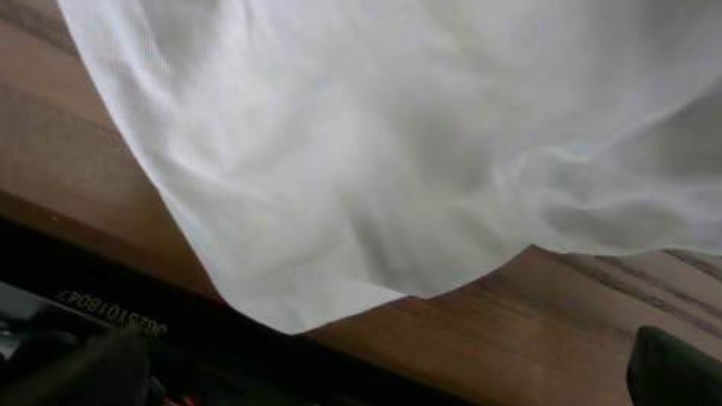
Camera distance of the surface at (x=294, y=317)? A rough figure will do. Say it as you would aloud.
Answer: eight inches
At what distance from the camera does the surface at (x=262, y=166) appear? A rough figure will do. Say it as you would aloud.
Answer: six inches
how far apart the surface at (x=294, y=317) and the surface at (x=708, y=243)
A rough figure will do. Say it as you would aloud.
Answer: six inches
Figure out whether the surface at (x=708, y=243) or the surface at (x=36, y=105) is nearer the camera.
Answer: the surface at (x=708, y=243)
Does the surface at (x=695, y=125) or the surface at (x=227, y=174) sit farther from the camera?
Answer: the surface at (x=227, y=174)
